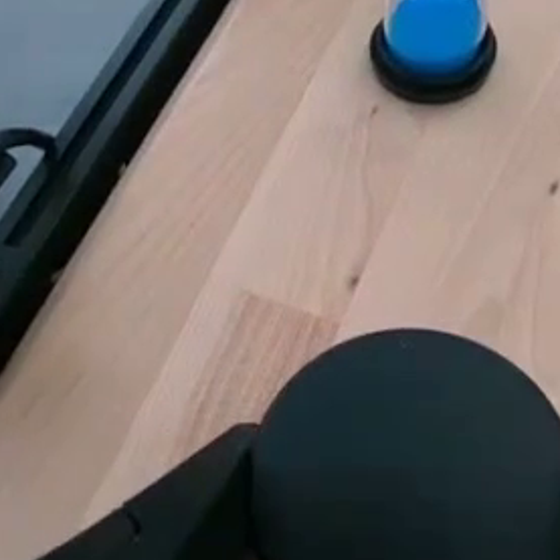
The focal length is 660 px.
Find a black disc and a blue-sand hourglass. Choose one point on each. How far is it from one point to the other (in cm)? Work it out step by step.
Black disc: pixel (413, 494), depth ≈ 8.8 cm
Blue-sand hourglass: pixel (435, 39), depth ≈ 22.7 cm
Offset across the image ≈ 12.7 cm
Depth offset = 22.7 - 8.8 = 13.9 cm
Straight-line distance = sqrt(offset across the image^2 + depth offset^2) = sqrt(12.7^2 + 13.9^2) = 18.8 cm
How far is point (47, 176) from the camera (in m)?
0.230
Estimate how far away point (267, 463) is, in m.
0.090
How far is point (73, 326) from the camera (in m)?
0.213
